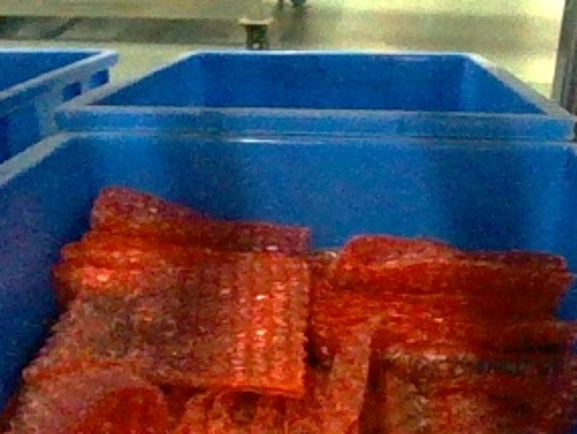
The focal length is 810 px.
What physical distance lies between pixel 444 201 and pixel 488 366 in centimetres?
14.4

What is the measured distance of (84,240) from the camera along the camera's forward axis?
1.657ft

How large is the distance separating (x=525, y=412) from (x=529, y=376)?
1.9 centimetres

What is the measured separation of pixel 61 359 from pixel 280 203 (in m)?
0.195

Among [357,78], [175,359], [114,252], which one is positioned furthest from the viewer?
[357,78]

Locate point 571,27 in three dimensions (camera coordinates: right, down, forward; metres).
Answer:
(0.274, -0.182, 0.791)

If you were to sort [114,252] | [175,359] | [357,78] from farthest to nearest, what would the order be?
[357,78] > [114,252] > [175,359]

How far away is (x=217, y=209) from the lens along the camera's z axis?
1.786 feet

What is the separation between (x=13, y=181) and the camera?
0.437 m

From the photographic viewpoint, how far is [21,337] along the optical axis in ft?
1.411

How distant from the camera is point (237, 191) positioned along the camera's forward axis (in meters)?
0.541

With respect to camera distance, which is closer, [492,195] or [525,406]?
[525,406]

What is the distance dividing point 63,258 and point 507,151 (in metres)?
0.285

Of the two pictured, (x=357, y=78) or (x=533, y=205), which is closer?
(x=533, y=205)

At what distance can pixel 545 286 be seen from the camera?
44.3cm

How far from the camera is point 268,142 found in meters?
0.532

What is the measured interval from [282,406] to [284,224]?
0.624 ft

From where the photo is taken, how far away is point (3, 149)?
683 mm

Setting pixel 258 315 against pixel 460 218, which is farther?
pixel 460 218

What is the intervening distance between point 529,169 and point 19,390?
33.7 centimetres

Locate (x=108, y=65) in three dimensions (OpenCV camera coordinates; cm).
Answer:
(-20.5, -17.0, 95.6)

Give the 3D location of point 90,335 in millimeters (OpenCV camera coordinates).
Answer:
(-101, 61, 417)

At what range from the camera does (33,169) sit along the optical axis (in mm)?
465
